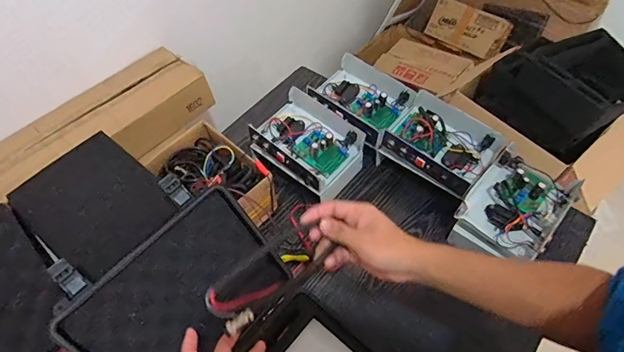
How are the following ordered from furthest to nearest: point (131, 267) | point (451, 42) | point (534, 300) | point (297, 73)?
point (451, 42), point (297, 73), point (131, 267), point (534, 300)

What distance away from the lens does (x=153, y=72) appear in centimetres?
111.0

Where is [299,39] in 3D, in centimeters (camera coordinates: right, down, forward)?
(-6.2, -67.3, 198.5)

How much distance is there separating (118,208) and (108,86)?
1.839 ft

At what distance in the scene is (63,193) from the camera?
2.171 feet

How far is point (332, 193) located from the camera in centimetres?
85.9

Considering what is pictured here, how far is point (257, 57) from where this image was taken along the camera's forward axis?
80.65 inches

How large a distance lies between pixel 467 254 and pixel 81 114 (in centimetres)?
97.0

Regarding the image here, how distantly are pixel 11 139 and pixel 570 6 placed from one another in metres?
2.06

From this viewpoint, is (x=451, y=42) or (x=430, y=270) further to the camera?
(x=451, y=42)

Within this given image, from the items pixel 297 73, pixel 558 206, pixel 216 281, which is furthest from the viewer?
pixel 297 73

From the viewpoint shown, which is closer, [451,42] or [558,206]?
[558,206]

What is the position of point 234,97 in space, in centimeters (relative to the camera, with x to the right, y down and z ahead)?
(-41.0, -41.8, 214.1)

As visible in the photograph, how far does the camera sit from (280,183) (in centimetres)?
92.0

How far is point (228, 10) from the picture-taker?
6.204ft

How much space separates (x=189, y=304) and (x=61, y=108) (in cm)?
77.5

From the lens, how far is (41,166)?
92.8 cm

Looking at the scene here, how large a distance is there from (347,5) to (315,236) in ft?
5.28

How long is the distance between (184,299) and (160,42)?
158.3 cm

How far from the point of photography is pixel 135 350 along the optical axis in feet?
1.78

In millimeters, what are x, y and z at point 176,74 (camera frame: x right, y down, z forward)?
(-372, -280, 1107)

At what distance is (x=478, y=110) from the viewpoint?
3.257 ft

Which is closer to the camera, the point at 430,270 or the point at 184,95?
the point at 430,270
